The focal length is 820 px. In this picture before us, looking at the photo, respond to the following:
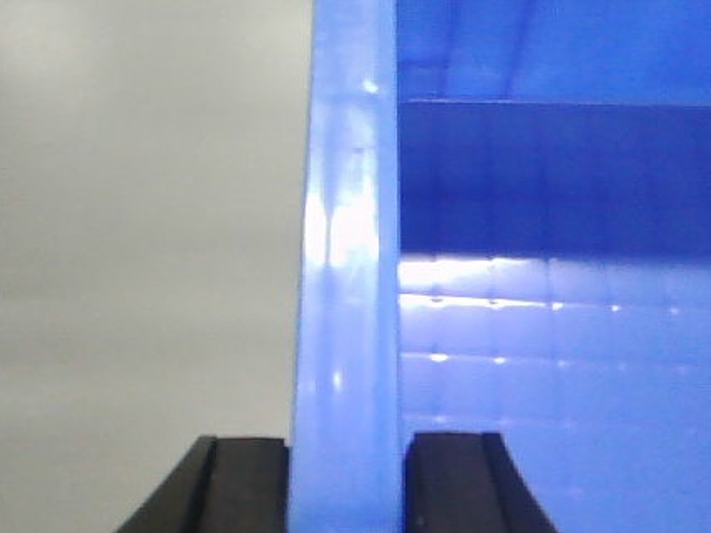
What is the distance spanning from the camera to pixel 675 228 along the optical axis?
0.311 m

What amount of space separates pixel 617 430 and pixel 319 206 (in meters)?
0.197

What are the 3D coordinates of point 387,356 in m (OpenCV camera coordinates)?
(0.004, 0.011, 0.101)

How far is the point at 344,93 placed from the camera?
12.1cm

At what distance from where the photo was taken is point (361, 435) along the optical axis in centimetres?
10.3

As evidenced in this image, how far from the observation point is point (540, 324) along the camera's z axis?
29.3cm

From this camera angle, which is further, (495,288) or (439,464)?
(495,288)

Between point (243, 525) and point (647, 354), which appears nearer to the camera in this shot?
point (243, 525)

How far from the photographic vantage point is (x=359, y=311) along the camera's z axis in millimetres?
102

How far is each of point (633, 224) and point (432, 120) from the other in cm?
8.8

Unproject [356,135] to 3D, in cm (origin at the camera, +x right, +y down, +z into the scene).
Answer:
(0.0, -1.9, 11.6)

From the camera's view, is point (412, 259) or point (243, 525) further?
point (412, 259)

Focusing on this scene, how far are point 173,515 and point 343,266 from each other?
0.036m

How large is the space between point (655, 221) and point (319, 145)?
0.743 feet

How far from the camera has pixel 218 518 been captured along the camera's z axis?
0.095 metres

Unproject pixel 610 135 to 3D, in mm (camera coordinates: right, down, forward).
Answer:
(94, -48, 304)

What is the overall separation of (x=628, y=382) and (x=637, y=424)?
18 mm

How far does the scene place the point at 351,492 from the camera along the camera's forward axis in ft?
0.347

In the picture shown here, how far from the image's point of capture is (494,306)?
0.306 metres

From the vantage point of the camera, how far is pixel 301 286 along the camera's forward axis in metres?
0.106
